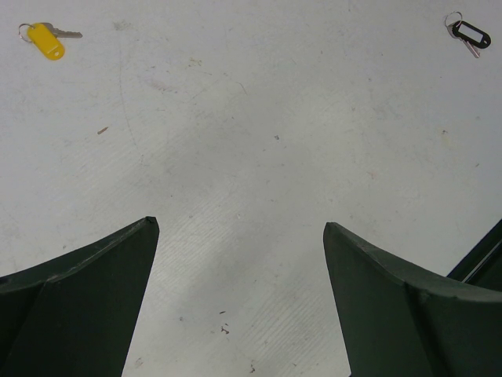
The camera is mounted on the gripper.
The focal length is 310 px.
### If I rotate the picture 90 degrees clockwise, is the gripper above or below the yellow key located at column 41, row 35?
below

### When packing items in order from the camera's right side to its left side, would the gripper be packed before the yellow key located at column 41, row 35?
yes

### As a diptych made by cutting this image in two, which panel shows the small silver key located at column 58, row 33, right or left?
left

